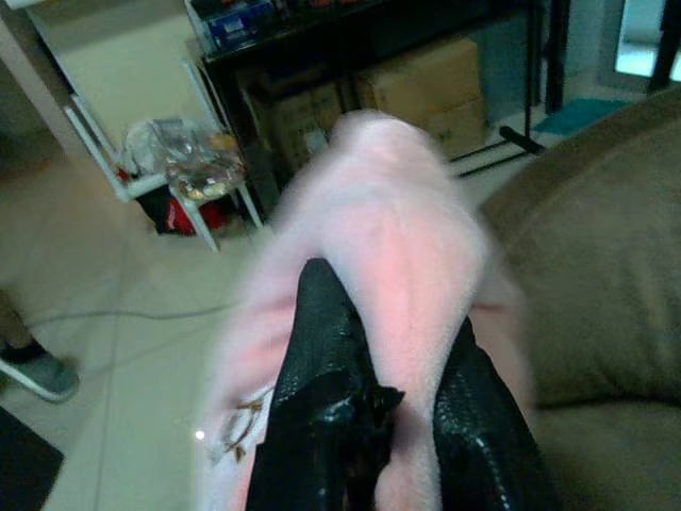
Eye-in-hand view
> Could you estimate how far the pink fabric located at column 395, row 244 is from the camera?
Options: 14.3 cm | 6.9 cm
6.9 cm
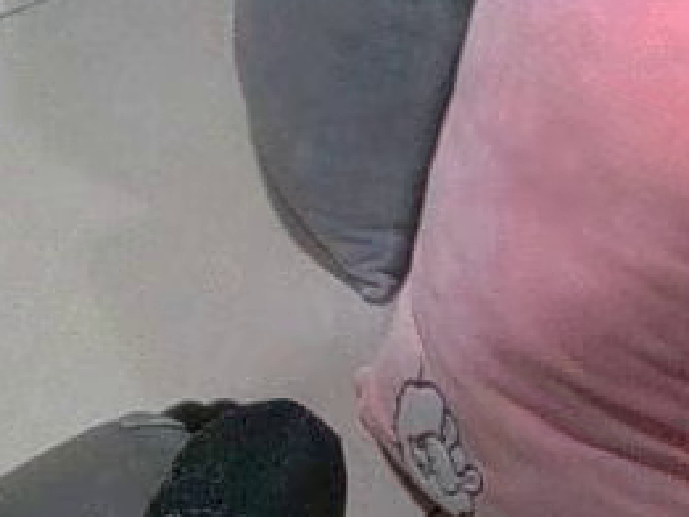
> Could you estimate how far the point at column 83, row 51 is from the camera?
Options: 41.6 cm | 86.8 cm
86.8 cm
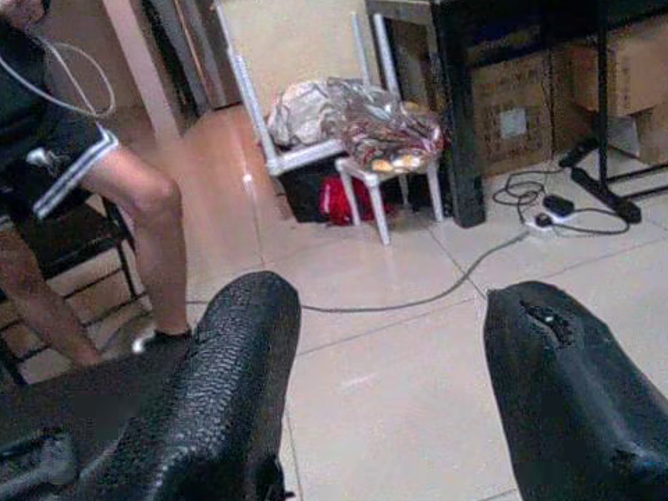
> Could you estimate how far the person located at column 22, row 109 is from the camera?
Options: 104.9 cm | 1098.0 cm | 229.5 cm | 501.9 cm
104.9 cm
